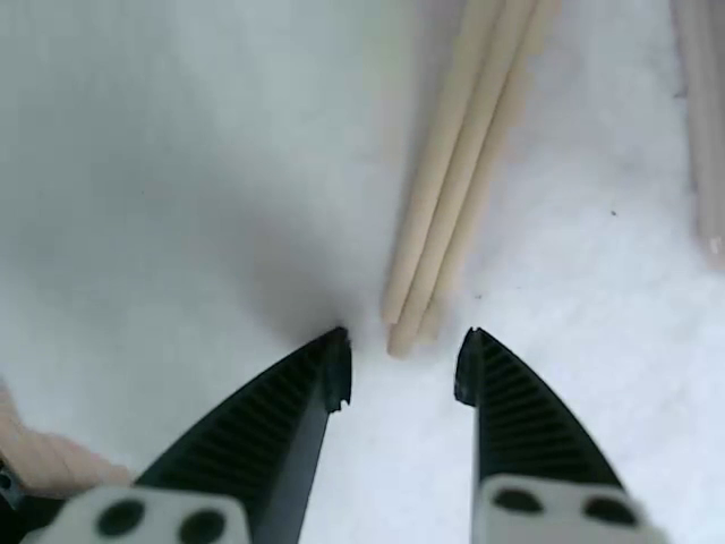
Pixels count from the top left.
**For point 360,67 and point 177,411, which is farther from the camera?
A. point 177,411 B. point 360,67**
A

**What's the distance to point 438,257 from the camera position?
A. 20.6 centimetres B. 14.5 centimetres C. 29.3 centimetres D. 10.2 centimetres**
B

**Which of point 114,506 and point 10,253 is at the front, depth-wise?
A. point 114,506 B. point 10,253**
A

